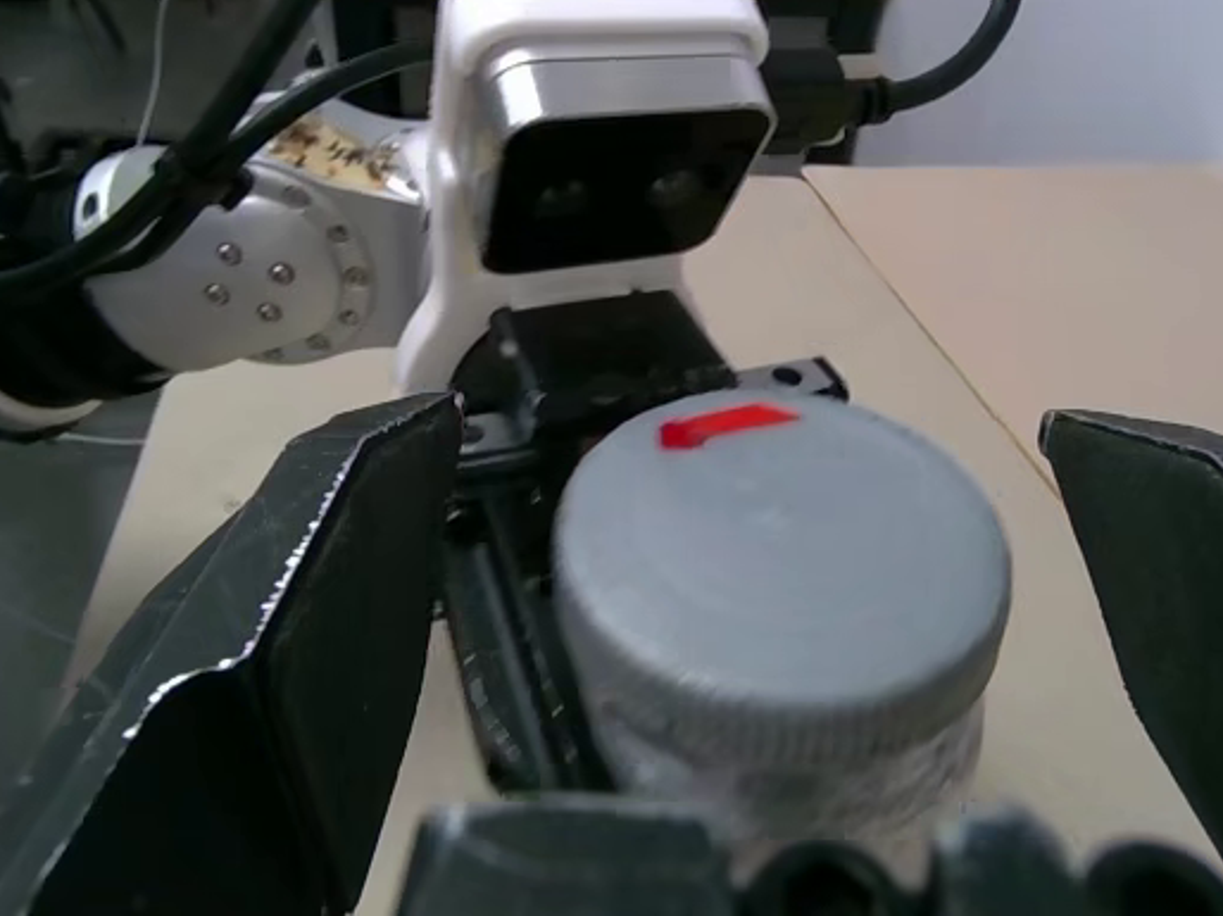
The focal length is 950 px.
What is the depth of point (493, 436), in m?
0.154
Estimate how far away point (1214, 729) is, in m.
0.075
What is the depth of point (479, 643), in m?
0.126
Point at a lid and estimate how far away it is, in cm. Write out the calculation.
Location: (779, 569)
Edges: (557, 575), (1007, 575)
Apparent span = 1007 - 557 = 450 px
Real span: about 4.7 cm
Depth = focal length * real span / apparent span = 950 * 4.7 / 450 = 9.9 cm
